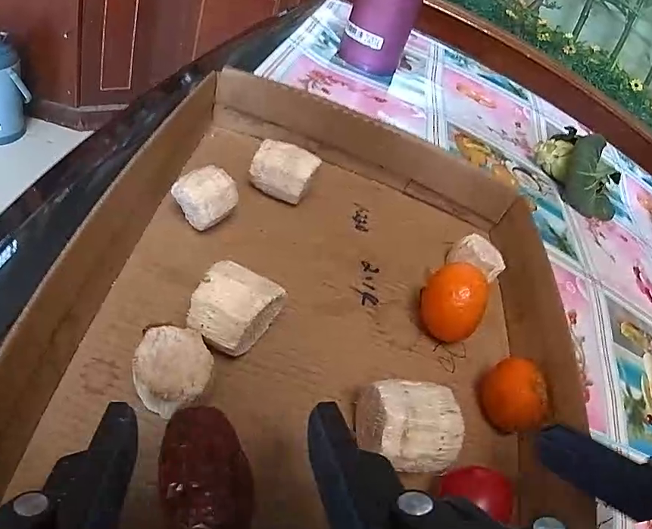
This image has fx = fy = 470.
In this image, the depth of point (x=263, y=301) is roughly 6.0 in.
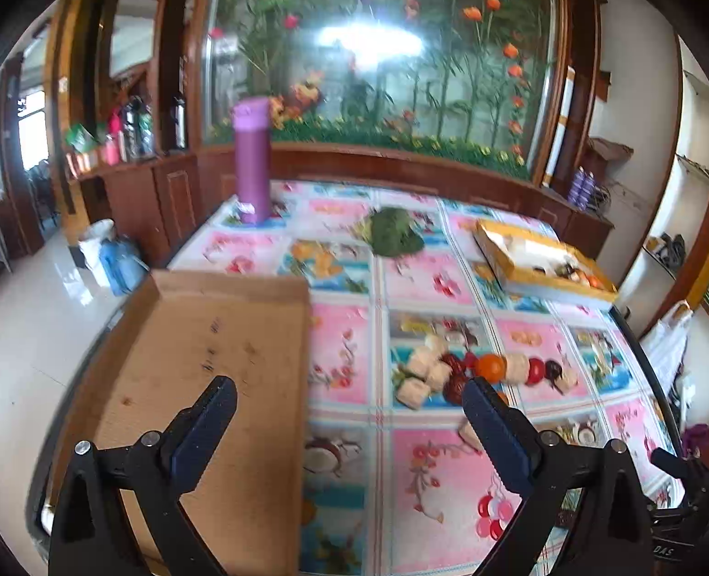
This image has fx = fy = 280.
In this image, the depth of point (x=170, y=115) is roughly 41.6 in.
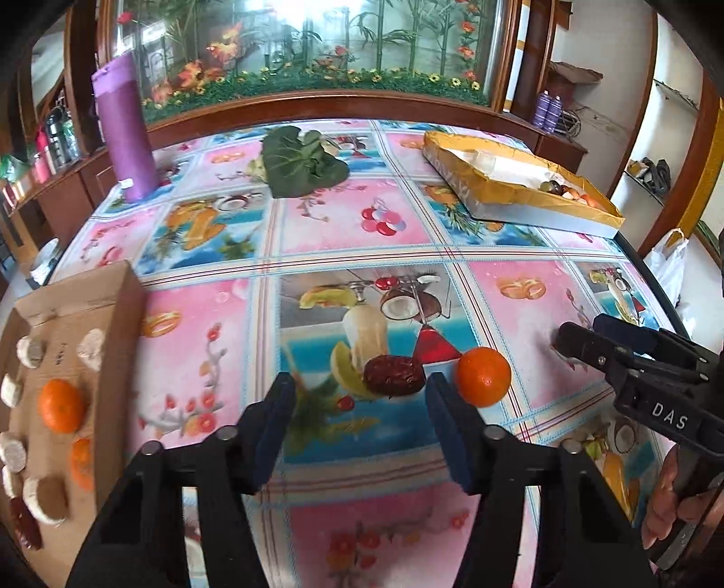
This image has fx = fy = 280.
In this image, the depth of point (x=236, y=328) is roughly 6.5 in.
